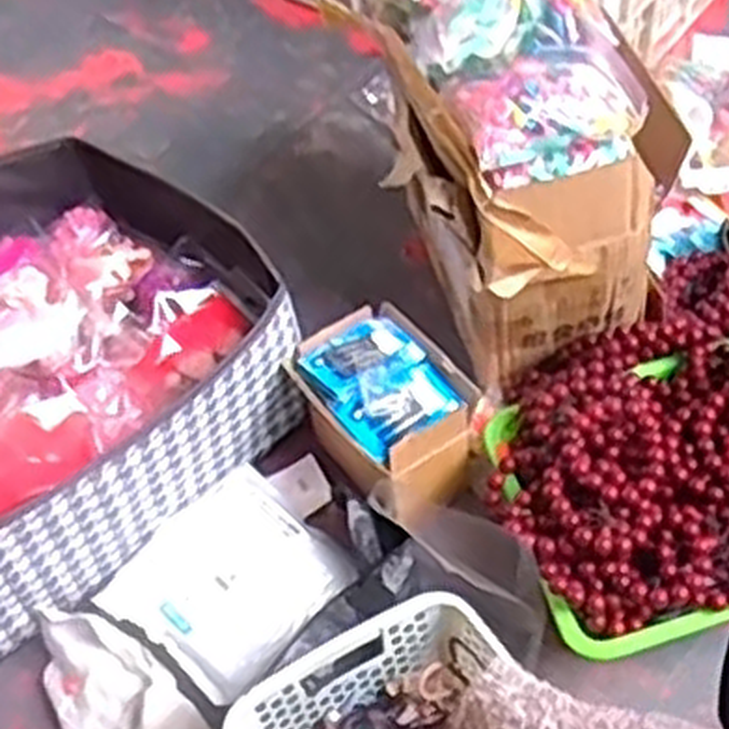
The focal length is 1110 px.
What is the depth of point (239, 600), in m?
0.878
